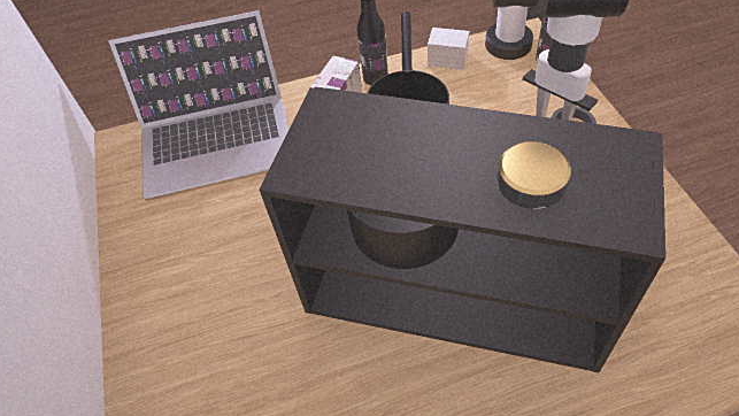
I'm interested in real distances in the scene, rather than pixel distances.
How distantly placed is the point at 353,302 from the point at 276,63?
6.466ft

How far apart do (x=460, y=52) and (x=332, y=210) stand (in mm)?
600

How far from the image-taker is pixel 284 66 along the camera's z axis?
8.958 feet

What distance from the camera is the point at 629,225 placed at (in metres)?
0.668

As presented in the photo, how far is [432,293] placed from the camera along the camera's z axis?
99.9 centimetres

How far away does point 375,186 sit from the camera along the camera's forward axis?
737mm

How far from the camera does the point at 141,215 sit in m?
1.178

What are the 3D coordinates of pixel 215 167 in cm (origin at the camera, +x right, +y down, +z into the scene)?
(-31.5, -8.4, 122.4)

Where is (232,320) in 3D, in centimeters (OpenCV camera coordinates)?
(-23.4, 19.2, 101.7)

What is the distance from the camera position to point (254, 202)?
117.3cm

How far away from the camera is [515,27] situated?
1.324 m

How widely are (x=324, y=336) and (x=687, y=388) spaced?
0.576 meters

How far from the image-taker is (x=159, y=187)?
3.945 ft

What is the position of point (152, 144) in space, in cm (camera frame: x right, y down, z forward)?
(-46.3, -13.6, 128.1)

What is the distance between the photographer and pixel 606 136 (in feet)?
2.480

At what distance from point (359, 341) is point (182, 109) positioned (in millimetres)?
680

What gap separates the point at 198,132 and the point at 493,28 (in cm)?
72.6
